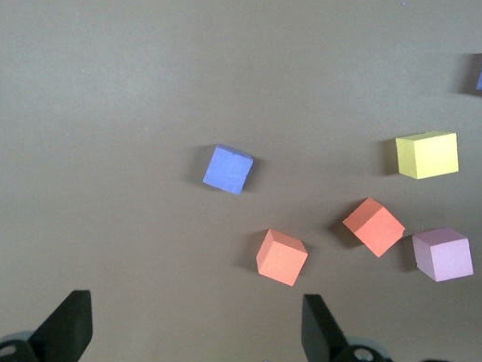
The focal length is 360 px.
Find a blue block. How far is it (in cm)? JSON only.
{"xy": [230, 165], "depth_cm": 54.3}
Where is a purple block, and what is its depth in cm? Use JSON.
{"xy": [442, 251], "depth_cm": 56.2}
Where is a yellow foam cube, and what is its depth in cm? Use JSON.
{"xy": [427, 154], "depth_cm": 53.9}
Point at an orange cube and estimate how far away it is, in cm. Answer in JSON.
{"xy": [282, 256], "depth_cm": 56.5}
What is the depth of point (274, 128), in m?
0.593
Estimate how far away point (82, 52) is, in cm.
57.4
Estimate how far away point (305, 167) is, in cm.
60.4
